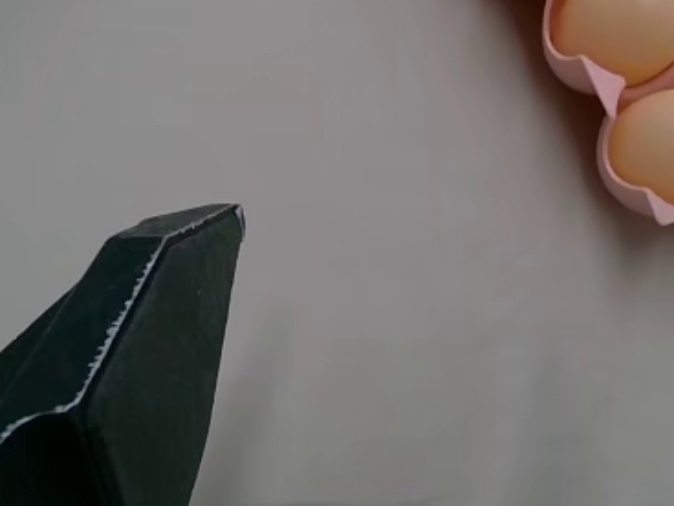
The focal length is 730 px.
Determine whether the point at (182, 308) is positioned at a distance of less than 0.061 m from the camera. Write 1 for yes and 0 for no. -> 0
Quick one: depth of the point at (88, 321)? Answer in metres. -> about 0.068 m
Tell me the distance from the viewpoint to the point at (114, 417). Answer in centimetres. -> about 6.4 cm
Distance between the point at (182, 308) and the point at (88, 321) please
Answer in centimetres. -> about 1.4 cm
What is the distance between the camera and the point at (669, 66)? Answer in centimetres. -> about 21.9 cm
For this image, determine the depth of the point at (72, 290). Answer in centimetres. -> about 7.2 cm
